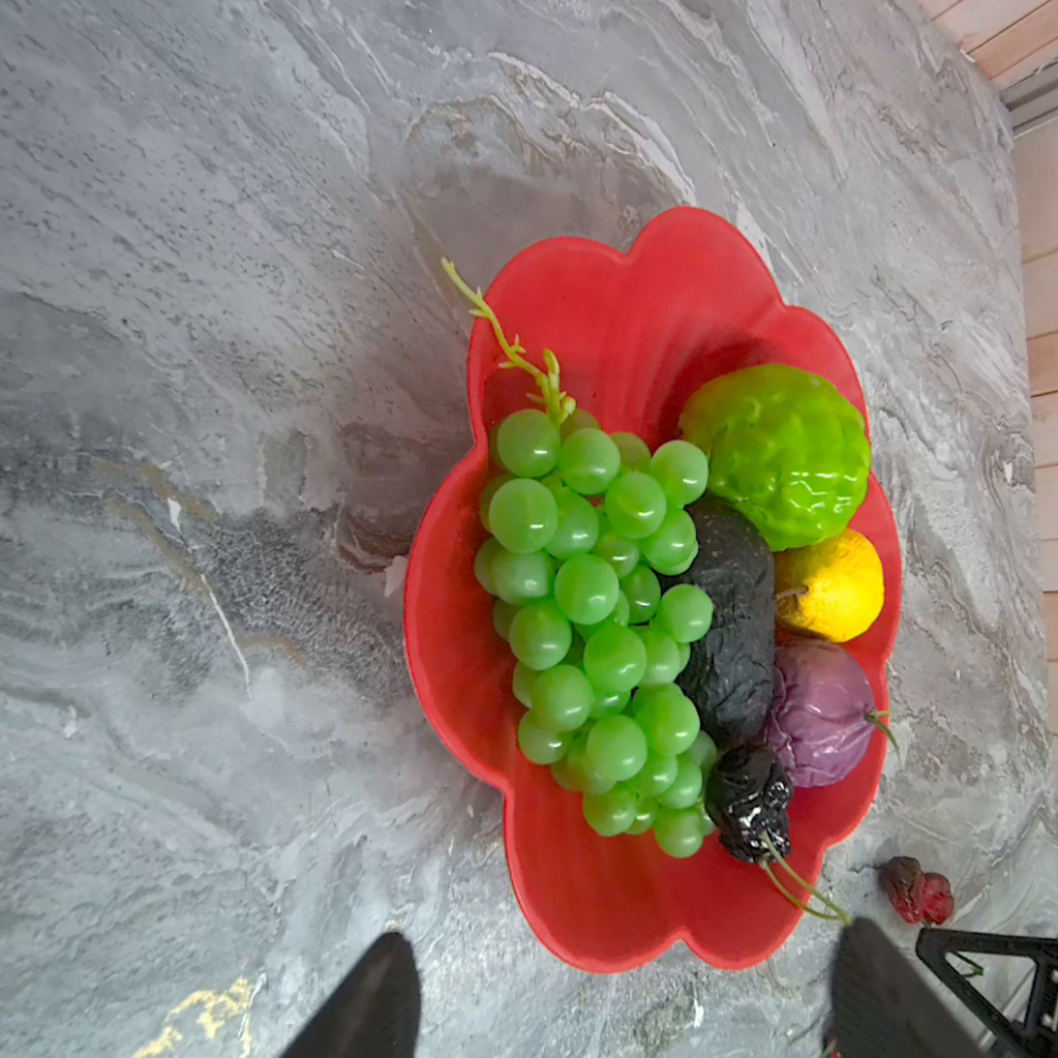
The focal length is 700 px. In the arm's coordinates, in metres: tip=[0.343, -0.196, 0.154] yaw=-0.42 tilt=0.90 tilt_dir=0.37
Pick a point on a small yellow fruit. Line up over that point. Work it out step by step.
Small yellow fruit: at (827, 578)
Where the gripper would land: (287, 810)
Gap right in the picture: about 0.189 m
Gap up in the picture: about 0.070 m
Picture right, in the arm's axes = (cos(yaw), sin(yaw)) = (cos(-0.42), sin(-0.42)) = (0.913, -0.408)
Picture up, in the arm's axes = (-sin(yaw), cos(yaw)) = (0.408, 0.913)
Move = gap right * picture right + gap up * picture up = 0.189 * (0.913, -0.408) + 0.070 * (0.408, 0.913) = (0.201, -0.013) m
Target = tip + move = (0.343, -0.196) + (0.201, -0.013) = (0.544, -0.209) m
Length of the move = sqrt(0.201^2 + (-0.013)^2) = 0.201 m
Lined up before the move (within 0.02 m)? 0.201 >= 0.02, so no
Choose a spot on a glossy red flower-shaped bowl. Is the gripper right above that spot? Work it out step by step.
Glossy red flower-shaped bowl: at (648, 320)
Where the gripper would land: (287, 810)
Gap right in the picture: about 0.109 m
Gap up in the picture: about 0.158 m
Picture right, in the arm's axes = (cos(yaw), sin(yaw)) = (cos(-0.42), sin(-0.42)) = (0.913, -0.408)
Picture up, in the arm's axes = (-sin(yaw), cos(yaw)) = (0.408, 0.913)
Move = gap right * picture right + gap up * picture up = 0.109 * (0.913, -0.408) + 0.158 * (0.408, 0.913) = (0.164, 0.100) m
Target = tip + move = (0.343, -0.196) + (0.164, 0.100) = (0.507, -0.096) m
Length of the move = sqrt(0.164^2 + 0.100^2) = 0.192 m
Lined up (within 0.02 m)? 0.192 >= 0.02, so no
